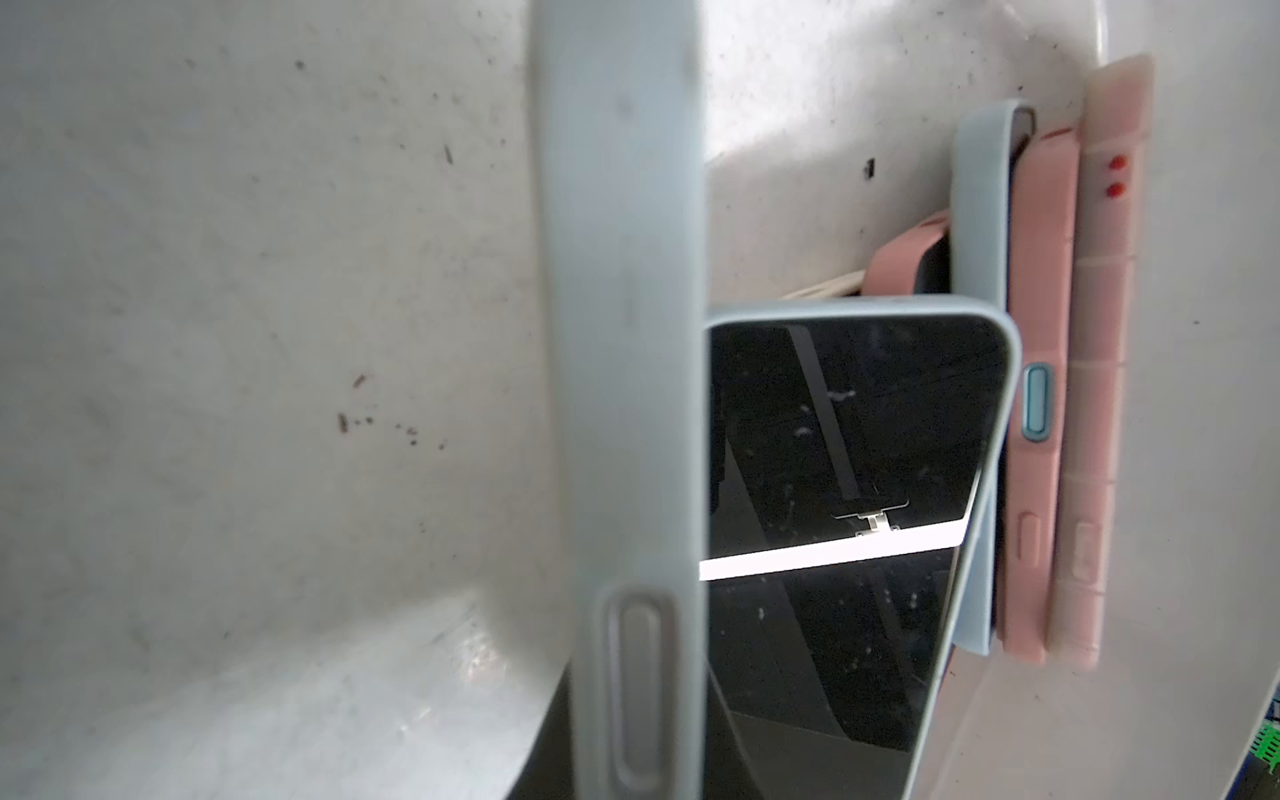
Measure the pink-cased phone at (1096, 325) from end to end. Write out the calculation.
Real size ~ 14.0 cm
Opposite edges: (1066, 660), (1121, 60)
Size in pixels = sqrt((1121 - 1066)**2 + (660 - 60)**2) = 603 px
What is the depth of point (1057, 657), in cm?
12.8
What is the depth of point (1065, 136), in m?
0.097
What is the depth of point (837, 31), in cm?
10.6
